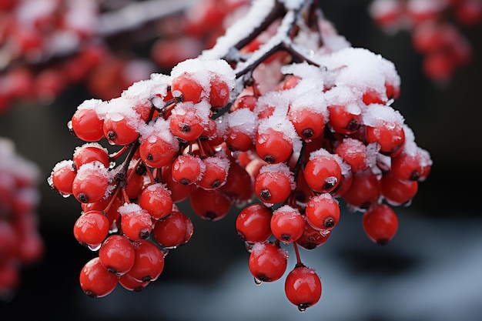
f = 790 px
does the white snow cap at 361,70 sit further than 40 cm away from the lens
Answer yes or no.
No
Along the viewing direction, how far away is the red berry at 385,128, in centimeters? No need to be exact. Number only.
16
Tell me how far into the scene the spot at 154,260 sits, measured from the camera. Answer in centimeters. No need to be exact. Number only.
16
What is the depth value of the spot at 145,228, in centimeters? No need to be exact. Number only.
15
